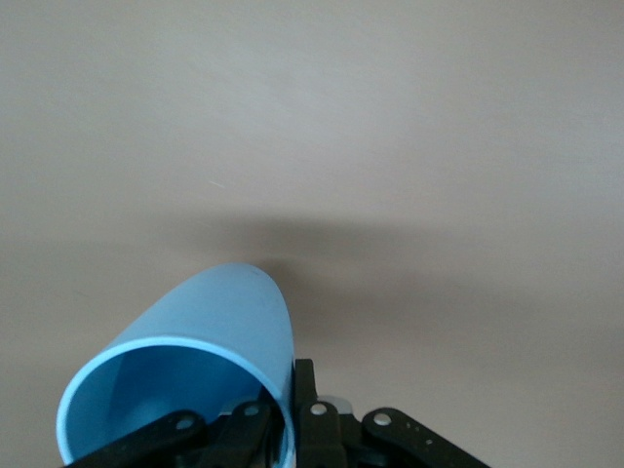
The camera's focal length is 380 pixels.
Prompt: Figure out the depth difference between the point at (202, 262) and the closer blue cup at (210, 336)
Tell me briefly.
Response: The point at (202, 262) is farther by 16.8 centimeters.

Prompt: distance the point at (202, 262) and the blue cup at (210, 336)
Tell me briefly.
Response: About 17.6 centimeters, straight-line.

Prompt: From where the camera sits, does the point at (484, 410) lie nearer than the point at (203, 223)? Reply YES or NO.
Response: NO.

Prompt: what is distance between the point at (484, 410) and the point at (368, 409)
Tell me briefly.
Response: My estimate is 10.2 centimeters.

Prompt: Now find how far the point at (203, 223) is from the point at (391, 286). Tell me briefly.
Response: Estimated: 15.3 centimeters.

